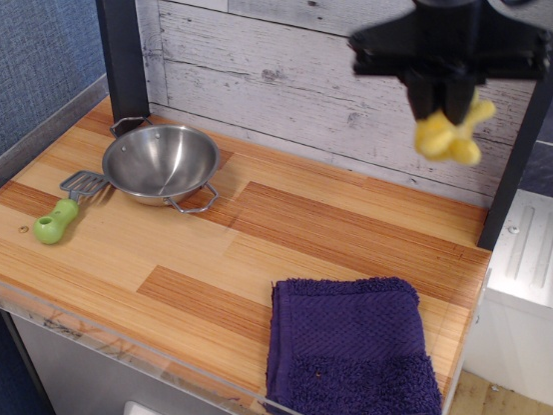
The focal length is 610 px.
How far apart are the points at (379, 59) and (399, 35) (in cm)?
2.2
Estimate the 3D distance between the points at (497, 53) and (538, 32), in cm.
2.1
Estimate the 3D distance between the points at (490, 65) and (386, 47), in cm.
5.6
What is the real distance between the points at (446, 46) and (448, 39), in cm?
0.5
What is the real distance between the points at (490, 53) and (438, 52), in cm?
2.5
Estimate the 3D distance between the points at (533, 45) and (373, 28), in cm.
8.2
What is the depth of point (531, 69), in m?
0.321
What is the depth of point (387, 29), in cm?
33.5
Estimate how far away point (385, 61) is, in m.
0.349
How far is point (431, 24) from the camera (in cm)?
30.1
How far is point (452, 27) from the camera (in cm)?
29.9
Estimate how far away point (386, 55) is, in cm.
35.0
